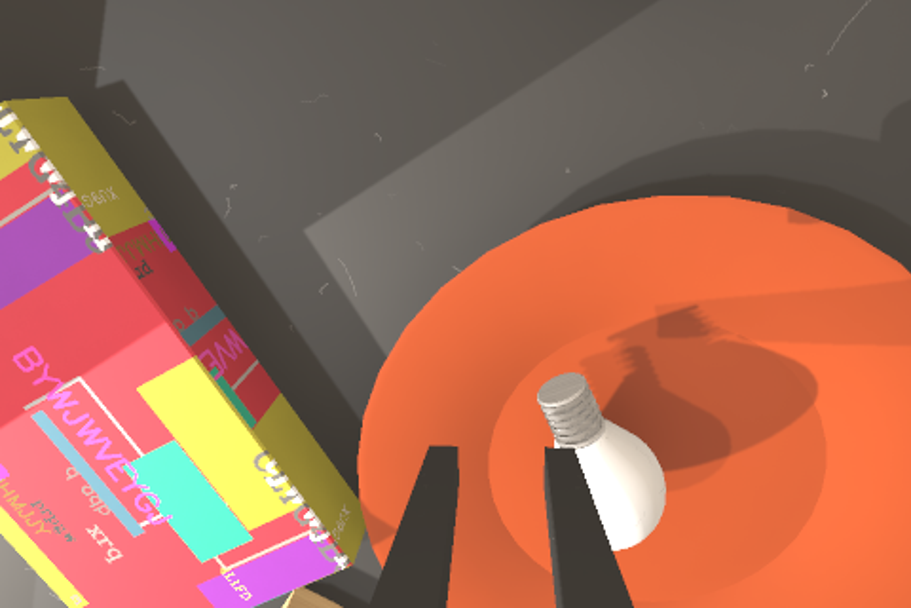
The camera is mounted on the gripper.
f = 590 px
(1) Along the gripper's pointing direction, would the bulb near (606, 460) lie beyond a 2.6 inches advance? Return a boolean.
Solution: False
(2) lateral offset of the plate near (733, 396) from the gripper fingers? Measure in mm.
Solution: Best guess: 79 millimetres right.
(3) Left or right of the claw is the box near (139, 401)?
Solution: Easy: left.
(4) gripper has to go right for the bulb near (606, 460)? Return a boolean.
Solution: True
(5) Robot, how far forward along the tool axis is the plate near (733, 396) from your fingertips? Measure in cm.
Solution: About 6.2 centimetres, forward only.
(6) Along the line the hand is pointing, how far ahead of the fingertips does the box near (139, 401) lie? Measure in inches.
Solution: Still 1.9 inches.
